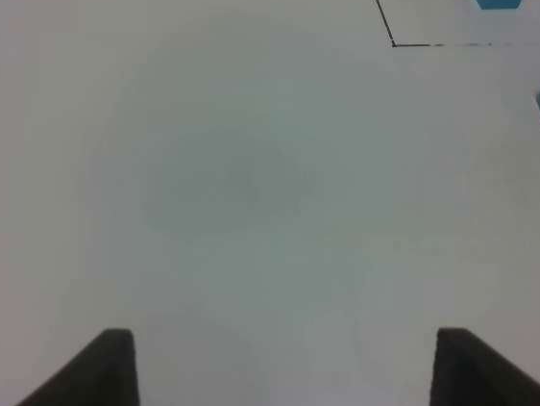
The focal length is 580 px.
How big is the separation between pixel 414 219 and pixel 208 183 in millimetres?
155

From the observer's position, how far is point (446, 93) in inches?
20.07

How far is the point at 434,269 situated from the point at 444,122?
0.14 meters

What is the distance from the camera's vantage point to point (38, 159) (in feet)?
1.41

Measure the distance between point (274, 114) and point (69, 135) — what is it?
0.16m

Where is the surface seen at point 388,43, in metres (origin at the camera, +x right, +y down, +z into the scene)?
(0.110, -0.147, 0.541)

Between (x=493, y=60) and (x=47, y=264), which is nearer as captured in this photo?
(x=47, y=264)

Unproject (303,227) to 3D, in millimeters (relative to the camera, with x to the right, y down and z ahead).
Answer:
(24, 18, 417)

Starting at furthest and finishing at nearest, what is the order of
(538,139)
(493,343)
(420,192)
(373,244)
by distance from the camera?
(538,139), (420,192), (373,244), (493,343)

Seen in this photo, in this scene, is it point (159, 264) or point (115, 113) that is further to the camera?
point (115, 113)

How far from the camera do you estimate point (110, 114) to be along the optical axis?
0.46 m

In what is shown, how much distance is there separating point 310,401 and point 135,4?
386mm

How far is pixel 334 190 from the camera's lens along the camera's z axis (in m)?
0.44

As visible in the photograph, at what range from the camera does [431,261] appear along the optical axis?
0.41 m

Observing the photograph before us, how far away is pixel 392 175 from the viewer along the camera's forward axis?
1.482 ft

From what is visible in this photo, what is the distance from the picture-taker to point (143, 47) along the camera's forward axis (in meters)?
0.51

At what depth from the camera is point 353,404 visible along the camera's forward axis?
0.35 metres

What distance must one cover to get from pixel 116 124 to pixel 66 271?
13.1 centimetres

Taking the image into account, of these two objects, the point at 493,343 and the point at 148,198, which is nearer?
the point at 493,343

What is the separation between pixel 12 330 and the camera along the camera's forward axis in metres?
0.35

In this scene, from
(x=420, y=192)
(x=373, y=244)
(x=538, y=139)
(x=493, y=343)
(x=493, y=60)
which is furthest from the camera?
(x=493, y=60)

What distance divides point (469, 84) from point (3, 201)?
39.2 centimetres

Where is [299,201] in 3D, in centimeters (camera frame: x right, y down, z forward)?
(2.2, -0.1, 42.9)
